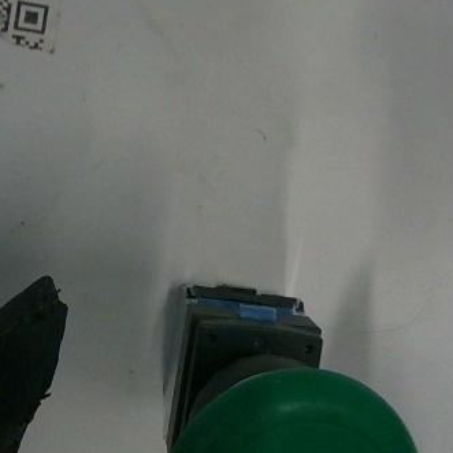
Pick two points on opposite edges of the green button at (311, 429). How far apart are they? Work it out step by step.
Real span ~ 3.3 cm
Endpoints: (186, 429), (405, 429)
Apparent span = 405 - 186 = 219 px
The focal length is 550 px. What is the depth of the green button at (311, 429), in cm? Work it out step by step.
Depth = focal length * real span / apparent span = 550 * 3.3 / 219 = 8.3 cm
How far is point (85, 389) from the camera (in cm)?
14.1
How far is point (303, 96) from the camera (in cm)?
15.4
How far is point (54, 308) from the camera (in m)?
0.097
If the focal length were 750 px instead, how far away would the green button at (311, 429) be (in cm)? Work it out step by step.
Depth = focal length * real span / apparent span = 750 * 3.3 / 219 = 11.3 cm
